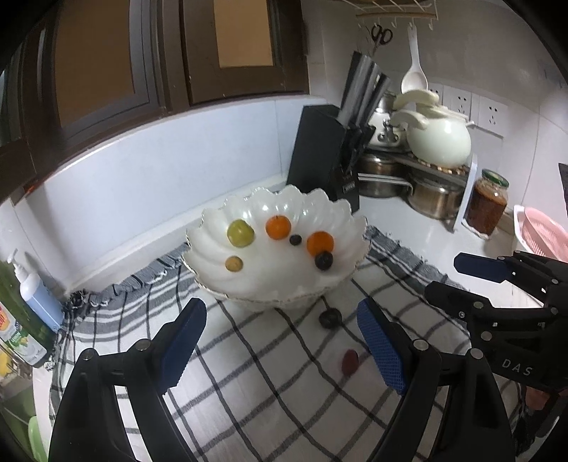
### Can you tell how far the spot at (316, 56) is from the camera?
It's roughly 44.6 cm from the lens.

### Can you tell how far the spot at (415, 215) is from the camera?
It's roughly 45.1 cm from the lens.

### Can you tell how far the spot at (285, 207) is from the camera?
It's roughly 43.4 cm from the lens.

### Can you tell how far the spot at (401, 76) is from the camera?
It's roughly 36.3 cm from the lens.

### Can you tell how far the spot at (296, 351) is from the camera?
It's roughly 23.8 cm from the lens.

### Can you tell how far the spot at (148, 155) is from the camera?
It's roughly 31.2 cm from the lens.

